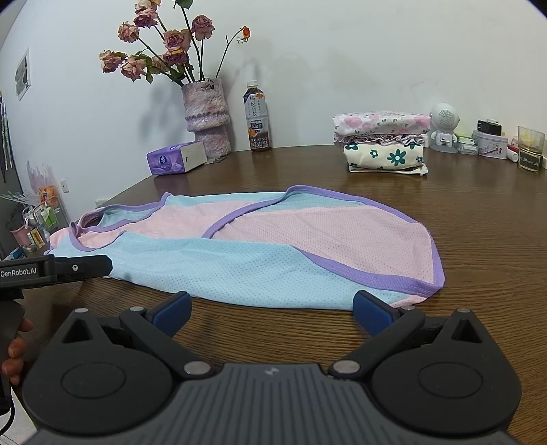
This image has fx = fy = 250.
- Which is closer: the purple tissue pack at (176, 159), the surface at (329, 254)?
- Pretty sure it's the surface at (329, 254).
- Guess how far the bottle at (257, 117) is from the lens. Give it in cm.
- The bottle at (257, 117) sits about 66.3 centimetres away.
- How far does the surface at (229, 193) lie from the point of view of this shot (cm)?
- Approximately 42.2 centimetres.
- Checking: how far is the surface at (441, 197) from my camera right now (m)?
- I'd say 0.306 metres.
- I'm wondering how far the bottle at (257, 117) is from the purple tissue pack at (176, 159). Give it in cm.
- The distance is about 25.0 centimetres.
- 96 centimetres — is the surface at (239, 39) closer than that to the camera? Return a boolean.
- True
